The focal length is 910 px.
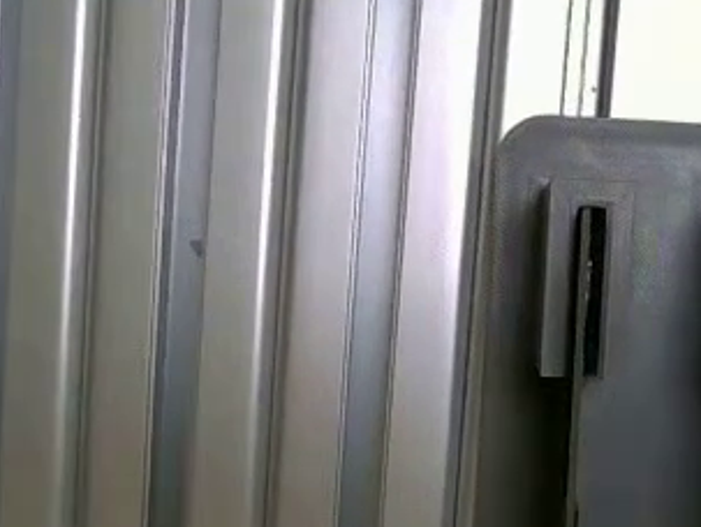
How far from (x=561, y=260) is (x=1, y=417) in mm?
121

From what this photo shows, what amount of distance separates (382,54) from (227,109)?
0.110 ft

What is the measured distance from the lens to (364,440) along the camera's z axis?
0.623 feet

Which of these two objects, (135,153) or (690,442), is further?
(135,153)

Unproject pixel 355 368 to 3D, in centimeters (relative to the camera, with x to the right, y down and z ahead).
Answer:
(0.1, 2.2, 19.1)

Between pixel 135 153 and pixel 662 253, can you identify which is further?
pixel 135 153

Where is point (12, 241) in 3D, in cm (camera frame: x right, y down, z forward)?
(-6.9, -0.4, 20.0)

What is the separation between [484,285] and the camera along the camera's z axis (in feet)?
0.609

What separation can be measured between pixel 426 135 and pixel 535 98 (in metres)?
0.023

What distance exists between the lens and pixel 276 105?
0.194 metres

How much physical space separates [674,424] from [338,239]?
3.06 inches

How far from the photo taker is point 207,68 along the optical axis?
198mm

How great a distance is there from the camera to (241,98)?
19.4cm

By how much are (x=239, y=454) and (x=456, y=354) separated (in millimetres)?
50

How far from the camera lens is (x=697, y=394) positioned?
172mm

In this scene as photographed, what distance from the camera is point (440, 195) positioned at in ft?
0.616

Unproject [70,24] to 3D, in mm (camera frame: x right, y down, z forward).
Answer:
(-56, -48, 199)

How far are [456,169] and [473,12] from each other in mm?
32

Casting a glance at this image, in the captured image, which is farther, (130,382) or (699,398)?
(130,382)

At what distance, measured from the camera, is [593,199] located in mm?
154

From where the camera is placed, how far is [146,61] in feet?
0.648
